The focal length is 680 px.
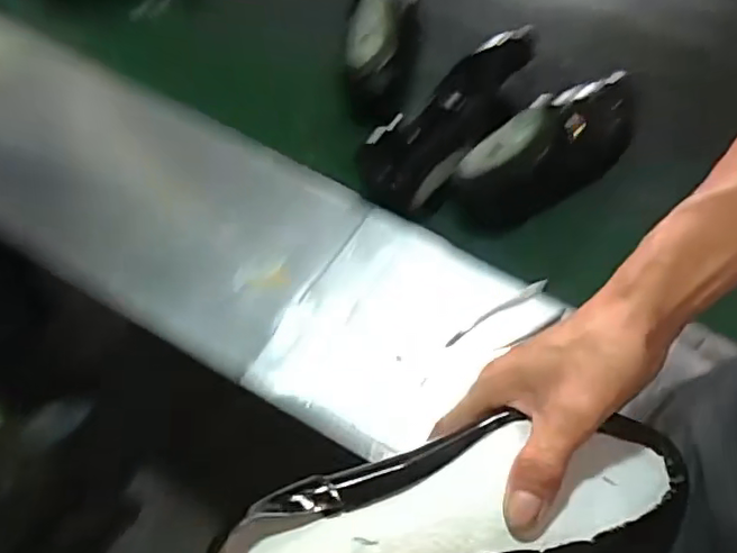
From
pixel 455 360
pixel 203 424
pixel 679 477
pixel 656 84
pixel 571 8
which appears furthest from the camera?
pixel 203 424

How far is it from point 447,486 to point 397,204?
457 mm

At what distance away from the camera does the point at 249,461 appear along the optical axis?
1.401 meters

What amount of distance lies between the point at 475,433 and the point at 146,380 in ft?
3.385

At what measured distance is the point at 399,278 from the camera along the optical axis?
71.5cm

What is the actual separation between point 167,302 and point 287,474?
76.6 centimetres

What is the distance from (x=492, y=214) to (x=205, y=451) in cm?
85.2

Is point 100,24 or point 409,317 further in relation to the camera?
point 100,24

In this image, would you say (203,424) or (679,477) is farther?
(203,424)

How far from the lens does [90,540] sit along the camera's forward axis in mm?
1353

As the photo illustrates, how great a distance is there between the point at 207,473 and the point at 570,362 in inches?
45.24

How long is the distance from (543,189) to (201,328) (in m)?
0.389

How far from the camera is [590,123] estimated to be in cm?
75.4

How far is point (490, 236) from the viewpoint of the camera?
2.451 feet

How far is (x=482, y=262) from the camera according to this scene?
2.357ft

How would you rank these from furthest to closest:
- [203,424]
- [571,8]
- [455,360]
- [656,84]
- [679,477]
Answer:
[203,424] → [571,8] → [656,84] → [455,360] → [679,477]

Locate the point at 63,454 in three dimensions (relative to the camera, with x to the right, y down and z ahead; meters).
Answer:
(-0.480, 0.294, 1.228)

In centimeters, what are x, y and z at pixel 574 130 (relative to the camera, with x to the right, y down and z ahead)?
(23.1, -16.2, 73.0)

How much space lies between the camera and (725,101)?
74.3cm

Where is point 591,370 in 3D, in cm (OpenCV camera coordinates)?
(11.7, 4.9, 33.7)

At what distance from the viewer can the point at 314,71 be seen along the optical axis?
3.823 ft

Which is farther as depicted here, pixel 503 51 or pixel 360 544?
pixel 503 51

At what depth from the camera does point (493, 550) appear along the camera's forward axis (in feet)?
1.093
